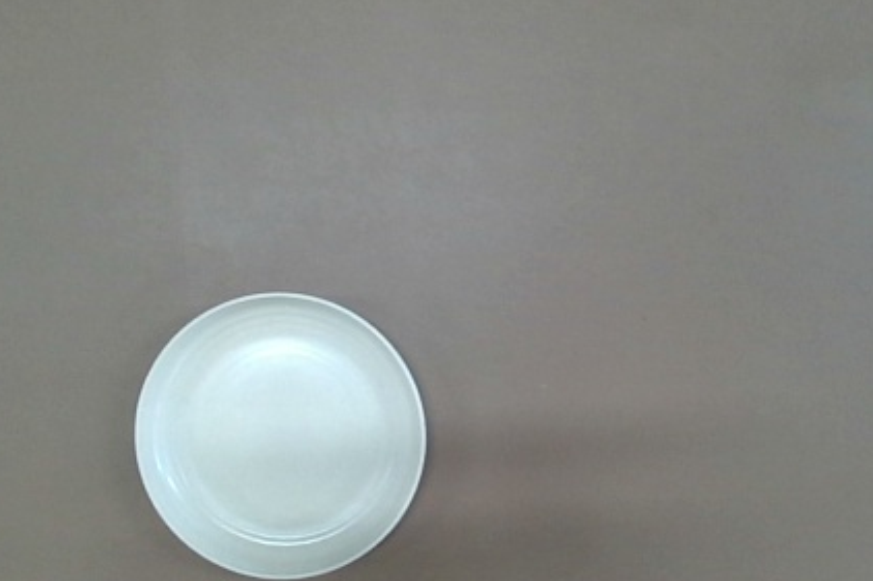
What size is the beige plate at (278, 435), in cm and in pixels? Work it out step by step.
Physical span ≈ 19.9 cm
Edge pixels: (135, 437), (427, 437)
Span in pixels = 427 - 135 = 292 px
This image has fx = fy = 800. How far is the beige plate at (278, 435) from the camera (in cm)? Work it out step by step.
Distance from the camera = focal length · physical span / span in pixels = 800 · 19.9 / 292 = 54.5 cm
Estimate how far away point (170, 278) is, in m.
0.56
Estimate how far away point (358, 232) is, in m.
0.56
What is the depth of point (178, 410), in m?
0.56
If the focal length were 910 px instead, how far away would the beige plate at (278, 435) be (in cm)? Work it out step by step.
Distance from the camera = focal length · physical span / span in pixels = 910 · 19.9 / 292 = 62.0 cm
